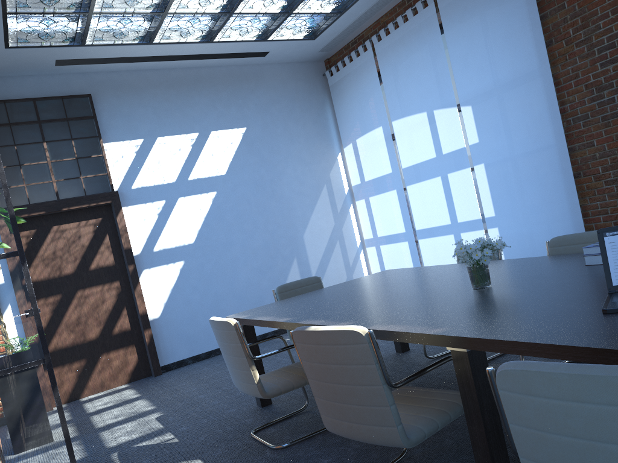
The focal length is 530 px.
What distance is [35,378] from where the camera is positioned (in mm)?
4014

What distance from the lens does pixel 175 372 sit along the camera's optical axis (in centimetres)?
683

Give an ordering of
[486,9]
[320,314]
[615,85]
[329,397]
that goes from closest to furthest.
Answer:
1. [329,397]
2. [320,314]
3. [615,85]
4. [486,9]

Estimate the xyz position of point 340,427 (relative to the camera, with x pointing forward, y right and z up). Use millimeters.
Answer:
(2500, 148, -819)

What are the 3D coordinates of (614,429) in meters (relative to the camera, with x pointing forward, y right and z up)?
(1.13, 0.65, -0.38)

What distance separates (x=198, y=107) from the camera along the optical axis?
7523 mm

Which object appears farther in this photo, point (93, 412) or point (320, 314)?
point (93, 412)

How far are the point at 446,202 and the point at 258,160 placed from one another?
2.81 meters

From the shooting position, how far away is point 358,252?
28.2 ft

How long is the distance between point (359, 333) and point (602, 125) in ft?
13.2

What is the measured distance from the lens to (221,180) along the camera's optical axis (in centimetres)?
760

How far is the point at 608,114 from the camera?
192 inches

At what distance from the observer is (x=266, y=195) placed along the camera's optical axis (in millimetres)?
7906

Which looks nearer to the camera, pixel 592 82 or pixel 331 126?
pixel 592 82

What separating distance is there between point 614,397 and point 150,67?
7.22m

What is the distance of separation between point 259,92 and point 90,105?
241 cm

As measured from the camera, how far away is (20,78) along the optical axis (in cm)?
649

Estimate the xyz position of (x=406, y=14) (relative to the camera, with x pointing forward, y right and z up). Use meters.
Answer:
(6.83, 1.25, 3.04)

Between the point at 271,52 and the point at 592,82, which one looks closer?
the point at 592,82

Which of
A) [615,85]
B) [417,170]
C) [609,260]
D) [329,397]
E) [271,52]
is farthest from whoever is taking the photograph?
[271,52]

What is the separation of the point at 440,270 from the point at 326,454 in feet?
6.04

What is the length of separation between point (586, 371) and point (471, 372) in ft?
3.63

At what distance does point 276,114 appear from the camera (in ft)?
26.5
